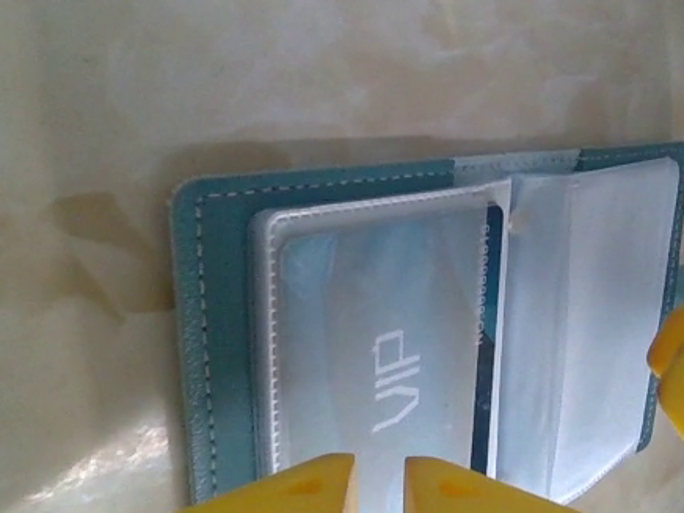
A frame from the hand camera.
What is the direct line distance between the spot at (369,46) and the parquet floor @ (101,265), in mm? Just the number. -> not in frame
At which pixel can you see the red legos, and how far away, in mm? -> no red legos visible
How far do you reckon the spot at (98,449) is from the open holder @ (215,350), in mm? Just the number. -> 24
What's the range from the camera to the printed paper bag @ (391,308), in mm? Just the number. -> no printed paper bag in view
